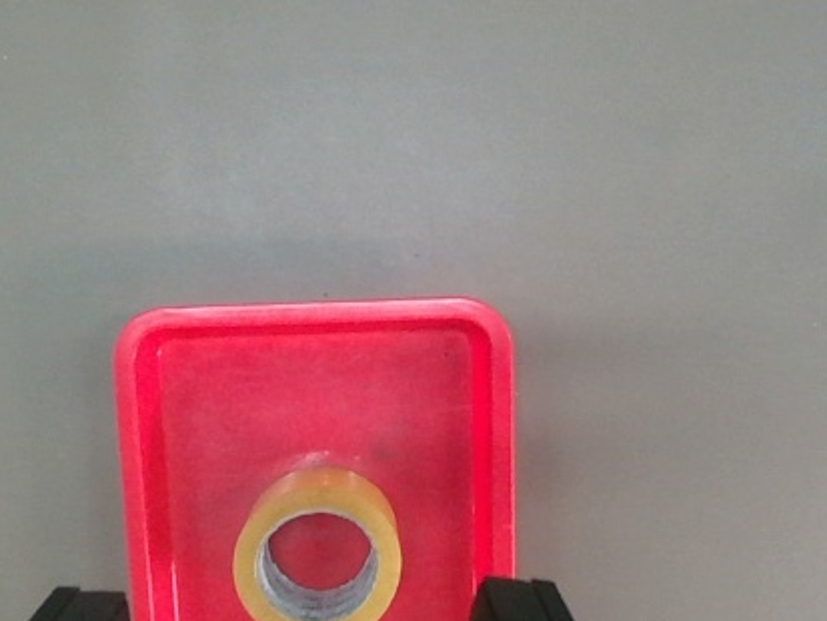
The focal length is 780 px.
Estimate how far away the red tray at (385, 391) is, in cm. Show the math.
Physical span ≈ 26.5 cm
Opposite edges: (129, 541), (513, 528)
Span in pixels = √((513 − 129)² + (541 − 528)²) = 384 px
Distance from the camera = focal length × physical span / span in pixels = 780 × 26.5 / 384 = 53.8 cm
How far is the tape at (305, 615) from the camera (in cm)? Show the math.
Physical span ≈ 10.9 cm
Opposite edges: (234, 567), (399, 546)
Span in pixels = √((399 − 234)² + (567 − 546)²) = 166 px
Distance from the camera = focal length × physical span / span in pixels = 780 × 10.9 / 166 = 51.2 cm
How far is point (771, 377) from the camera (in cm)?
54.0
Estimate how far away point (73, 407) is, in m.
0.550
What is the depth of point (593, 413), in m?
0.545
